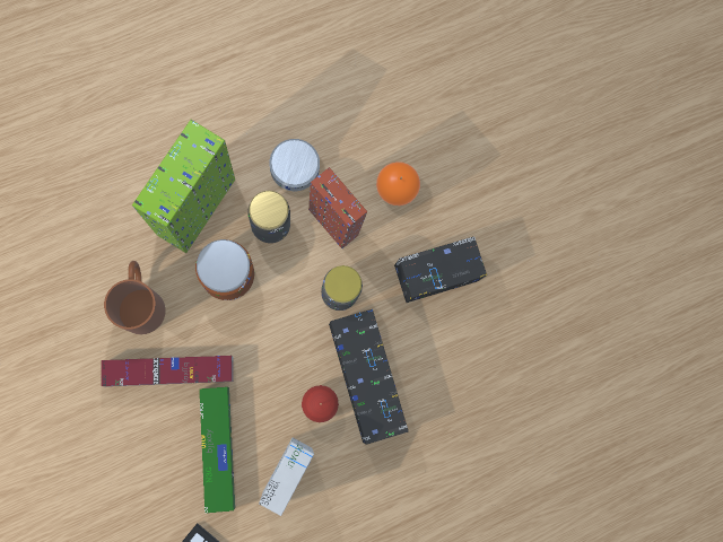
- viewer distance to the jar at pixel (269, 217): 1.32 m
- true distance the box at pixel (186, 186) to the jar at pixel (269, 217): 0.16 m
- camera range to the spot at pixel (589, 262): 1.47 m
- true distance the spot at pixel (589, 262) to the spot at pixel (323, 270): 0.46 m
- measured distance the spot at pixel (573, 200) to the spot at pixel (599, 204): 0.05 m
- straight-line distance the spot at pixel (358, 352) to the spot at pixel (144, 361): 0.34 m
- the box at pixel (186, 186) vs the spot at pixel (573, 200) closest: the box at pixel (186, 186)
